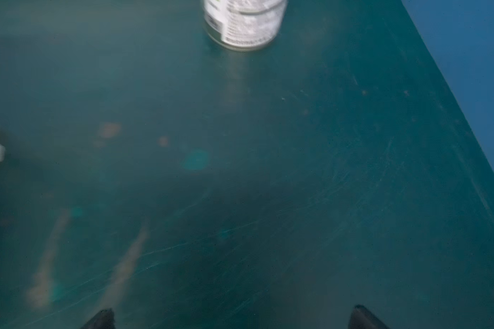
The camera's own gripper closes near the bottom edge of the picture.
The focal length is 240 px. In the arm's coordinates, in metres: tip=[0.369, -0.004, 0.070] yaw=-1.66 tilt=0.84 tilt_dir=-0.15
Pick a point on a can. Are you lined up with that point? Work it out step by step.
Can: pixel (245, 17)
Going straight down, the gripper lands at: (216, 309)
Offset right in the image ≈ 0.020 m
Offset up in the image ≈ 0.198 m
Image right, in the arm's axes = (cos(yaw), sin(yaw)) = (cos(-1.66), sin(-1.66)) = (-0.089, -0.996)
Image up, in the arm's axes = (-sin(yaw), cos(yaw)) = (0.996, -0.089)
Move = offset right × image right + offset up × image up = 0.020 × (-0.089, -0.996) + 0.198 × (0.996, -0.089) = (0.195, -0.038) m
Goal = tip + move = (0.369, -0.004) + (0.195, -0.038) = (0.564, -0.042) m
Distance to move = √(0.195² + (-0.038)²) = 0.199 m
Lined up (within 0.02 m)? 0.199 ≥ 0.02, so no
